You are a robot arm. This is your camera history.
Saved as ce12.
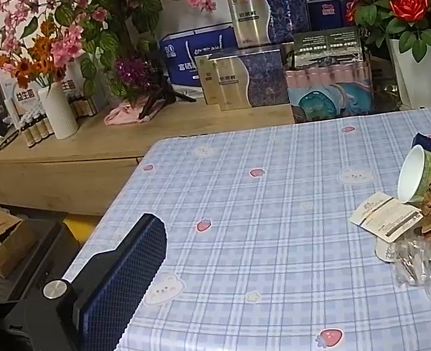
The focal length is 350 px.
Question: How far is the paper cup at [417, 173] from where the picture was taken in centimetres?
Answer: 43.9

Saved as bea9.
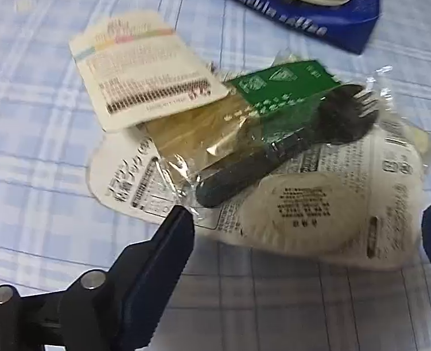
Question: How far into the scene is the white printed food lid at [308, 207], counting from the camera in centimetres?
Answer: 14.4

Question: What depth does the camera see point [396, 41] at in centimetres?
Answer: 28.2

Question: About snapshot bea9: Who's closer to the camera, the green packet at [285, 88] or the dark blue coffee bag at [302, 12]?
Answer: green packet

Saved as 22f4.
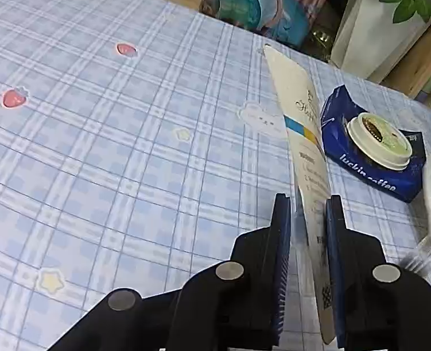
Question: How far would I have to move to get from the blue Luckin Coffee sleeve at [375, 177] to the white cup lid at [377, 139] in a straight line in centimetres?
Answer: 4.3

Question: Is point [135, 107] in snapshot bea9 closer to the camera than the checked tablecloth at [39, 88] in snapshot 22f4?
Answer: Yes.

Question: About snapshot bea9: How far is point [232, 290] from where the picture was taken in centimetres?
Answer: 16.6

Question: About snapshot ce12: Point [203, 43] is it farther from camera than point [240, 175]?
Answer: Yes.

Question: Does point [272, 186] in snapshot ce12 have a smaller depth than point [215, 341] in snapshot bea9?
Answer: No.

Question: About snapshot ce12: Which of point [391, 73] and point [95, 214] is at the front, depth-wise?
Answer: point [391, 73]

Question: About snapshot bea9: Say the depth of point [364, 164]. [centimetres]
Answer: 16.4

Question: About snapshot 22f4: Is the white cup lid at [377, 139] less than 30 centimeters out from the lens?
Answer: No.

